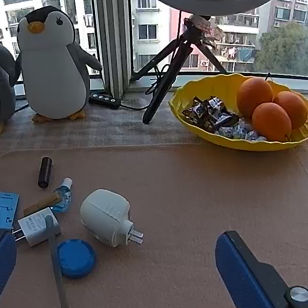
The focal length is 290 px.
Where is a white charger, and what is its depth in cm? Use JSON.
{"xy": [38, 226], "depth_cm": 34.9}
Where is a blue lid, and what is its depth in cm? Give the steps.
Location: (76, 258)
Edges: (58, 262), (96, 254)
Apparent span = sqrt((96 - 58)^2 + (262 - 254)^2) = 39 px
True span: about 4.5 cm
Depth = focal length * true span / apparent span = 290 * 4.5 / 39 = 33.5 cm
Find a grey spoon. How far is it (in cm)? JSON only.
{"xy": [63, 298], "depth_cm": 29.4}
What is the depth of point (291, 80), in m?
0.609
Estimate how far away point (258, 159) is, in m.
0.439
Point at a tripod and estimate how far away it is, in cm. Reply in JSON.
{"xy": [184, 47], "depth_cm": 46.8}
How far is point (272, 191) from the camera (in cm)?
38.6
